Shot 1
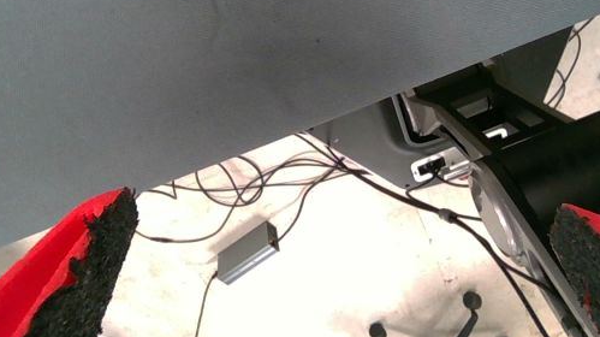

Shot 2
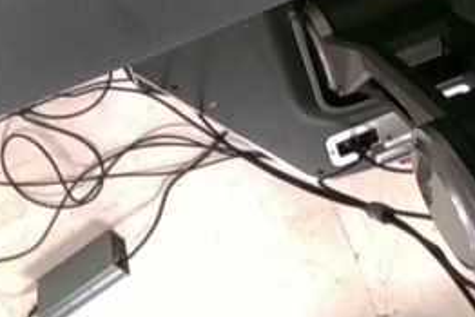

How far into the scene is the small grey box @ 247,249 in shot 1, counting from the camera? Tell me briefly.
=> The distance from the camera to the small grey box @ 247,249 in shot 1 is 1.44 metres.
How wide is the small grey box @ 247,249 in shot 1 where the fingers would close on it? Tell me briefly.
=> The real-world width of the small grey box @ 247,249 in shot 1 is close to 0.09 metres.
